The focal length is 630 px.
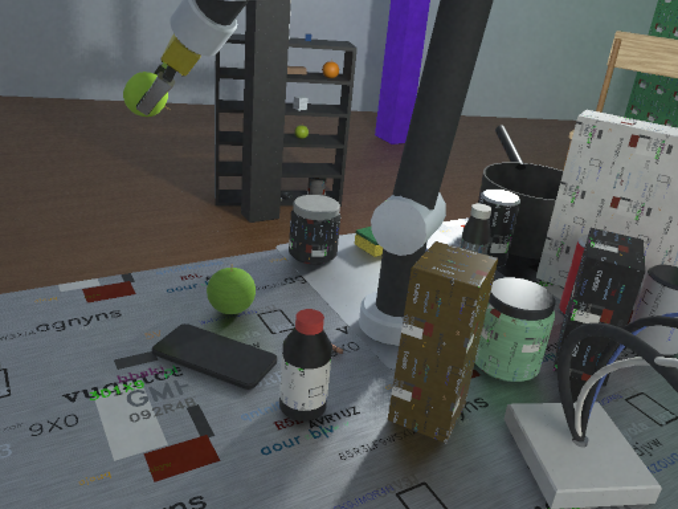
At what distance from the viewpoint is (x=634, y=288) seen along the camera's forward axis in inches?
28.87

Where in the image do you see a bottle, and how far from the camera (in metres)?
[305, 367], 0.661 metres

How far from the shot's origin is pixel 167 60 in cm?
83.4

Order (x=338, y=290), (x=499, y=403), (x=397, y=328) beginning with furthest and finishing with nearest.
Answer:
(x=338, y=290) → (x=397, y=328) → (x=499, y=403)

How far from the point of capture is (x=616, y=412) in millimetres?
753

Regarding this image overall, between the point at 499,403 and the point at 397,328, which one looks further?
the point at 397,328

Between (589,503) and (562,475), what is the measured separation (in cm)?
3.6

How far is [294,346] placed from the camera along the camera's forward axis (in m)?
0.661

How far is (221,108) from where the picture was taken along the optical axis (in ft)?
8.423

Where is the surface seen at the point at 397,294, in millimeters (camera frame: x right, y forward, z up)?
(77, 821, -53)

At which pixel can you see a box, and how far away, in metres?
[440, 338], 0.634 metres

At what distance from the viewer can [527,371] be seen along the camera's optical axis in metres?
0.778

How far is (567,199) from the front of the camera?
97.6 cm

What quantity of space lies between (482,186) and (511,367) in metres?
0.471

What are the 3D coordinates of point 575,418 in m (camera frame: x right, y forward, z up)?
(0.242, 0.640, -0.168)

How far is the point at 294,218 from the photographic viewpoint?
0.997 m

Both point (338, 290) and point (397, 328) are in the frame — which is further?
point (338, 290)

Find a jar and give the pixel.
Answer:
(314, 229)

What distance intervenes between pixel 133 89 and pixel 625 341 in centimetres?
71.7

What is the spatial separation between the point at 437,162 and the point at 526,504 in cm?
38.0
